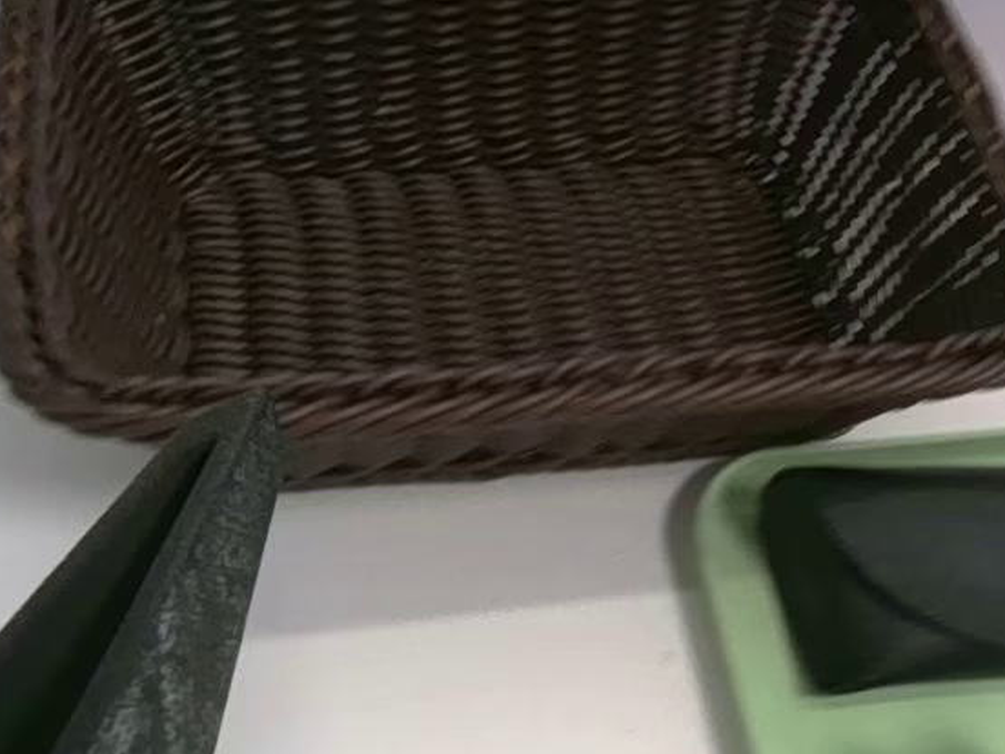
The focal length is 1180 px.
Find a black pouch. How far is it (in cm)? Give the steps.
Location: (953, 570)
Edge pixels: (980, 470), (994, 674)
Size in the image = sqrt((994 - 980)**2 + (674 - 470)**2) = 204 px
Real size ~ 6.5 cm
Distance = focal length * real size / size in the image = 1180 * 6.5 / 204 = 37.6 cm
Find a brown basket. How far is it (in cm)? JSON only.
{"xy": [507, 175], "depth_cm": 45.6}
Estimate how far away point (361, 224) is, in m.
0.43
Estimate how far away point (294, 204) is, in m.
0.43
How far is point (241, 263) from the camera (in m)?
0.41
